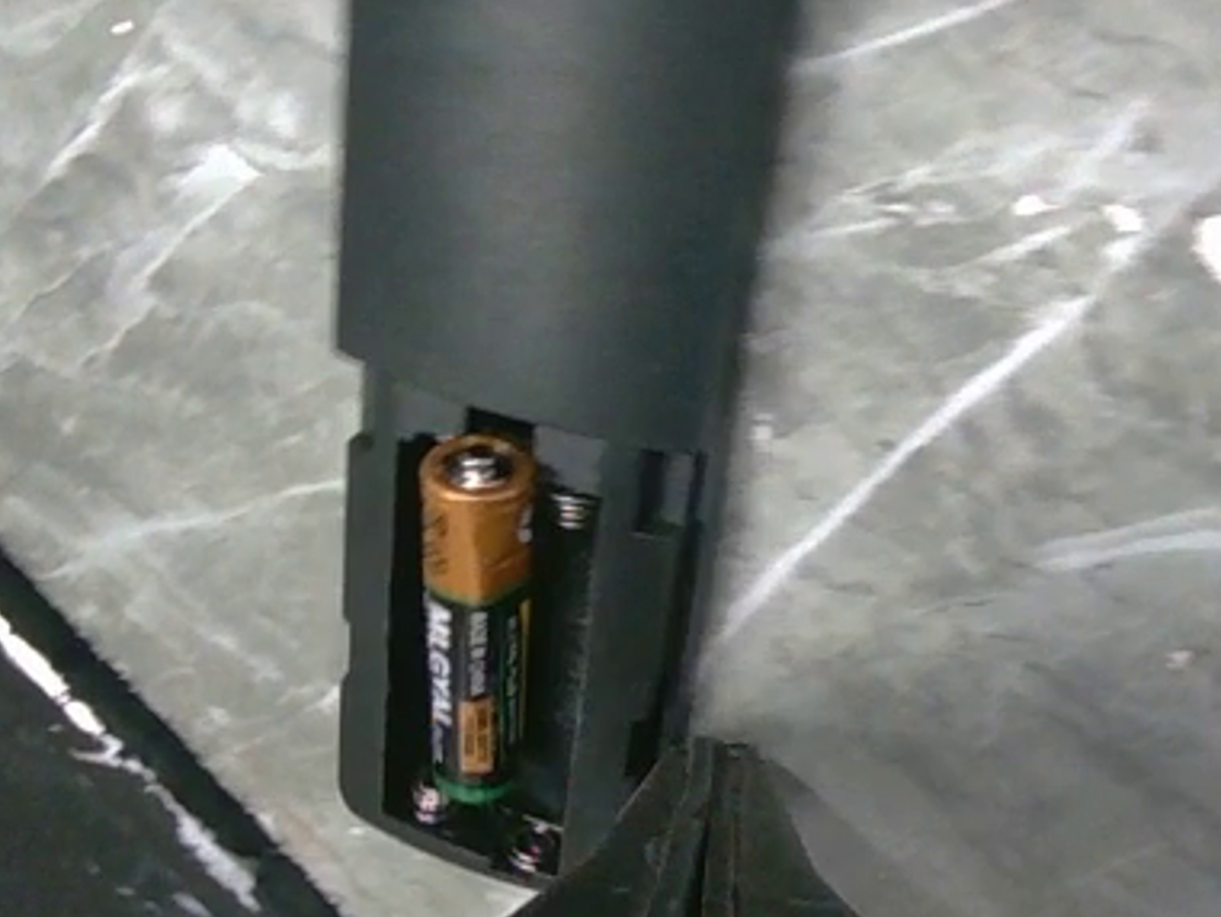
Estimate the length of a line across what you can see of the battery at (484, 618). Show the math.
Physical span ≈ 1.0 cm
Edges: (424, 618), (527, 618)
Span in pixels = 527 − 424 = 103 px
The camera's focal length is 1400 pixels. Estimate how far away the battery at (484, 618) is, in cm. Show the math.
Distance = focal length × physical span ÷ span in pixels = 1400 × 1.0 ÷ 103 = 13.6 cm
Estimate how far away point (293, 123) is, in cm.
13.6
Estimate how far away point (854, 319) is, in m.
0.13
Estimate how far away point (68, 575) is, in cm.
17.0
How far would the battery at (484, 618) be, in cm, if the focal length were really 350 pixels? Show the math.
Distance = focal length × physical span ÷ span in pixels = 350 × 1.0 ÷ 103 = 3.4 cm
